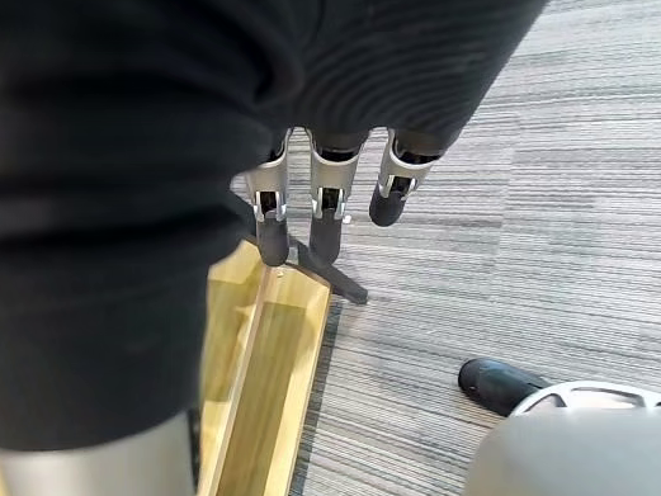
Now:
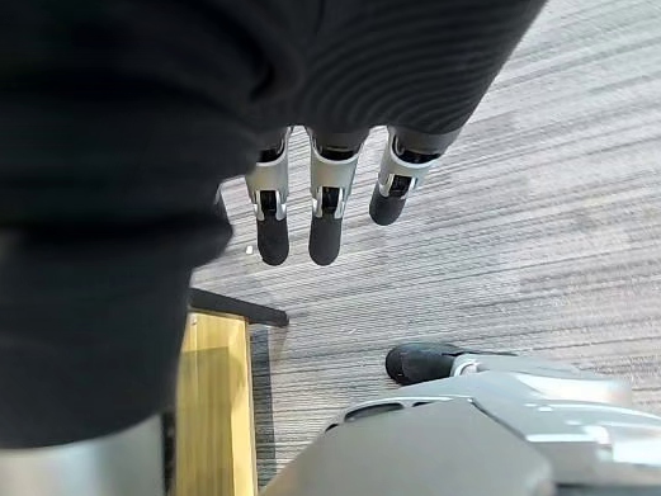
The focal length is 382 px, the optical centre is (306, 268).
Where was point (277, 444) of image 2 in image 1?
[321, 414]
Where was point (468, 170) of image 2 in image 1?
[617, 201]
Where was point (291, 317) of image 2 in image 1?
[370, 298]
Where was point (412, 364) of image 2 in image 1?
[490, 382]
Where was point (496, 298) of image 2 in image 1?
[605, 346]
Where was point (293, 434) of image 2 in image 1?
[340, 411]
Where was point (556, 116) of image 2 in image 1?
out of view
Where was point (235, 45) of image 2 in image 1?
on the gripper
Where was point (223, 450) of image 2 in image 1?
[276, 404]
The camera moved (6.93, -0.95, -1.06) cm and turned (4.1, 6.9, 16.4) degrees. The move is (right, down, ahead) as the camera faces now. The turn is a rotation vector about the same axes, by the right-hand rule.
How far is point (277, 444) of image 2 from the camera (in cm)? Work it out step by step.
Match in image 1: (321, 414)
Lens distortion: small
Corrected for the turn = (321, 414) rotated by (-4.1, -6.9, -16.4) degrees = (321, 441)
Parallax in x = 321 - 277 = 44 px
Pixels from centre = 321 - 306 = 15 px
Depth = (focal length * move right - pixels from centre * move ahead) / parallax = (382 * 6.93 - 15 * (-1.06)) / 44 = (2647.26 - (-15.9)) / 44 = 2663.16 / 44 = 60.5 cm
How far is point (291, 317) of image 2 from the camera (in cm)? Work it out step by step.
Match in image 1: (370, 298)
Lens distortion: small
Corrected for the turn = (370, 298) rotated by (-4.1, -6.9, -16.4) degrees = (334, 312)
Parallax in x = 334 - 291 = 43 px
Pixels from centre = 334 - 306 = 28 px
Depth = (focal length * move right - pixels from centre * move ahead) / parallax = (382 * 6.93 - 28 * (-1.06)) / 43 = (2647.26 - (-29.68)) / 43 = 2676.94 / 43 = 62.3 cm
